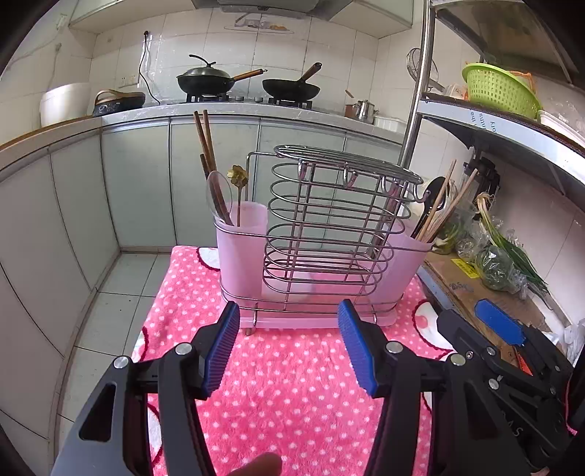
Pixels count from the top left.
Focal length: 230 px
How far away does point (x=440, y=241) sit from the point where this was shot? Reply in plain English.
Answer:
The distance from the camera to point (x=440, y=241) is 51.0 cm.
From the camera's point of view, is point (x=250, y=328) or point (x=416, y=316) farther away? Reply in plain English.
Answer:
Of the pair point (x=416, y=316) and point (x=250, y=328), the one farther out is point (x=416, y=316).
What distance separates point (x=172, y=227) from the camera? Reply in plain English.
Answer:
Along the camera's viewing axis, point (x=172, y=227) is 103.4 cm out.
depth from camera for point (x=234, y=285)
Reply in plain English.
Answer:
Point (x=234, y=285) has a depth from the camera of 27.4 cm.
